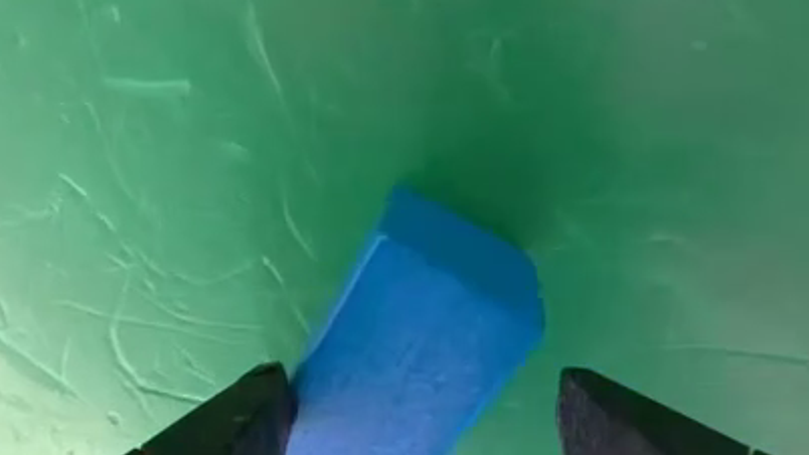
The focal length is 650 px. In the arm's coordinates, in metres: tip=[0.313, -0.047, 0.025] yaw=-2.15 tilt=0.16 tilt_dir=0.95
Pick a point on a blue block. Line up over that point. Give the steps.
Blue block: pixel (409, 365)
Where the gripper would land: (425, 392)
Gap right in the picture ≈ -0.002 m
Gap up in the picture ≈ 0.010 m
Picture right, in the arm's axes = (cos(yaw), sin(yaw)) = (cos(-2.15), sin(-2.15)) = (-0.547, -0.837)
Picture up, in the arm's axes = (-sin(yaw), cos(yaw)) = (0.837, -0.547)
Move = gap right × picture right + gap up × picture up = -0.002 × (-0.547, -0.837) + 0.010 × (0.837, -0.547) = (0.009, -0.004) m
Target = tip + move = (0.313, -0.047) + (0.009, -0.004) = (0.322, -0.051) m
Distance to move = √(0.009² + (-0.004)²) = 0.010 m
Lined up to begin with (within 0.02 m)? 0.010 < 0.02, so yes
